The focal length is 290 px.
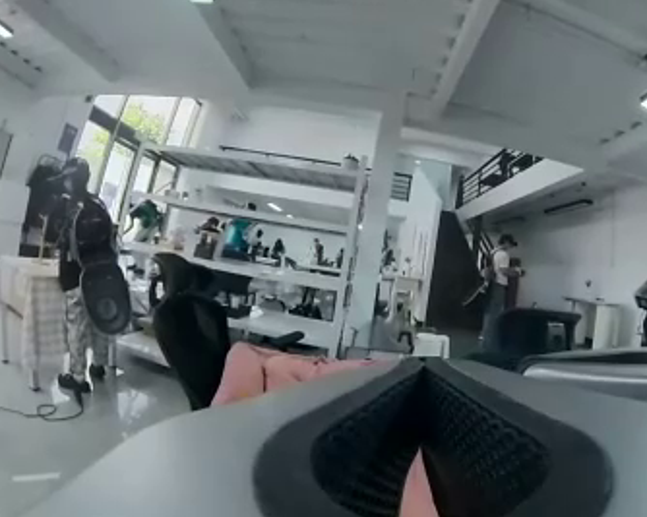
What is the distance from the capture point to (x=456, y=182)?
17.226ft

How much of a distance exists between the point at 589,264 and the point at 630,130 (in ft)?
8.158

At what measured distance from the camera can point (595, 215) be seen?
3.182m

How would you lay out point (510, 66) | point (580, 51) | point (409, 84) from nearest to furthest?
point (580, 51)
point (510, 66)
point (409, 84)

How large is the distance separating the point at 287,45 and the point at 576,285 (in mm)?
5182

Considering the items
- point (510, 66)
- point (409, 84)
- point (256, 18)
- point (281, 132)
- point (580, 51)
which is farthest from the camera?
point (281, 132)

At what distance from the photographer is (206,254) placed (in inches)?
95.89

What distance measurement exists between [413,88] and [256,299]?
274.4 cm

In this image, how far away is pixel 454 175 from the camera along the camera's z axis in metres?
5.236

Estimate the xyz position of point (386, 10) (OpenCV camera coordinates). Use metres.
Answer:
(0.315, -1.672, 1.532)

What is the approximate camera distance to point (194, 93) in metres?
3.026

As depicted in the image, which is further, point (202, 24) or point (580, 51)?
point (202, 24)

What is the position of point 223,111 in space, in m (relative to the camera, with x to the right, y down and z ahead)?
(-2.693, -3.578, 7.024)

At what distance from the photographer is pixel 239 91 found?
2.941 meters

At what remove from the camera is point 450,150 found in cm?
482.9

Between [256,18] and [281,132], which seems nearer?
[256,18]

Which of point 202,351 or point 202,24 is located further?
point 202,24

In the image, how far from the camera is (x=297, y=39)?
2105 mm

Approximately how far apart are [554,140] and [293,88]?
2.845 meters

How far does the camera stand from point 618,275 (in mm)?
2714

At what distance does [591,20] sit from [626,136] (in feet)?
5.353

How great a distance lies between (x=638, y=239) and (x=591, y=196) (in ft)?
3.688

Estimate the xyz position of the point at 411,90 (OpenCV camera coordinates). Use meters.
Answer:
(0.764, -1.608, 2.396)
